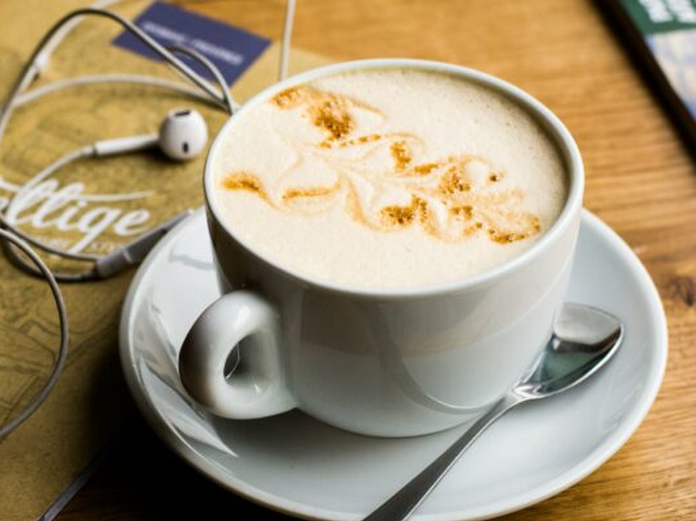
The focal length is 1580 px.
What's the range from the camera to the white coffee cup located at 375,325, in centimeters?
41.8 centimeters or so.

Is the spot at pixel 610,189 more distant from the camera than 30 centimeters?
Yes.

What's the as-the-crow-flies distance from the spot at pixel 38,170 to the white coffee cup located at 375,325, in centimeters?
Just about 19.8 centimeters.

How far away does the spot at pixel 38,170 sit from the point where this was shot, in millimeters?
580 millimeters or so.

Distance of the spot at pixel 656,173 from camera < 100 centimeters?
Yes.

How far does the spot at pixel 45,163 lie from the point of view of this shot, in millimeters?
The camera is 583 millimeters from the spot at pixel 45,163.

